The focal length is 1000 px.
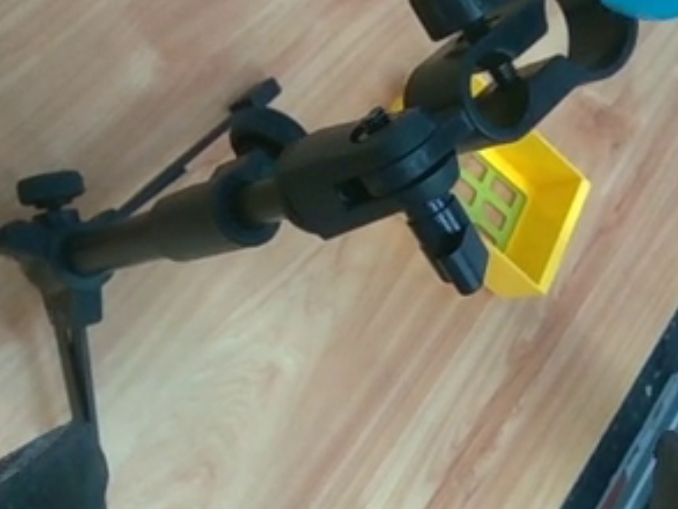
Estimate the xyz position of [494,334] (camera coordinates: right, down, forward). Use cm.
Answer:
(7.6, 4.0, 48.8)

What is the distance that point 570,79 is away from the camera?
205mm

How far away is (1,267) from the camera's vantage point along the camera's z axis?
1.181ft

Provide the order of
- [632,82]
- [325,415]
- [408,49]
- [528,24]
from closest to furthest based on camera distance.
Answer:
[528,24] → [325,415] → [408,49] → [632,82]

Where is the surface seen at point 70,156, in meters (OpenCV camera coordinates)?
(-0.099, -0.036, 0.380)

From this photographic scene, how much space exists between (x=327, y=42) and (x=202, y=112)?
7.2 centimetres

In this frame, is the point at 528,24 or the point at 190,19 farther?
the point at 190,19

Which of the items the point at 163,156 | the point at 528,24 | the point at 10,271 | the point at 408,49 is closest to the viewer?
the point at 528,24

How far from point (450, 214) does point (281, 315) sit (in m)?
0.236

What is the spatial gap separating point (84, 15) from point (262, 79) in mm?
78

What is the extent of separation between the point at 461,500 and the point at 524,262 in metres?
0.118

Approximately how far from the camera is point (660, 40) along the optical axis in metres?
0.586

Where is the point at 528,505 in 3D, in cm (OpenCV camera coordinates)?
(9.5, 12.6, 49.0)

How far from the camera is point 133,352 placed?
384 millimetres

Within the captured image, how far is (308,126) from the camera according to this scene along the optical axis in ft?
1.447

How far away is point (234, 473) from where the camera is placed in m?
0.402

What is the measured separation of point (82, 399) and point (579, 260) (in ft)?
0.937

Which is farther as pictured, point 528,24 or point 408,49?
point 408,49

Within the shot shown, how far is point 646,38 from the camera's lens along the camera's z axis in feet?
1.896

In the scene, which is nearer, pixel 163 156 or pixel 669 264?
pixel 163 156

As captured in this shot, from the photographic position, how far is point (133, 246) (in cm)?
28.6

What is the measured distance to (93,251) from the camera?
31.2cm

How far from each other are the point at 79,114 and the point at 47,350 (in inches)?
3.51
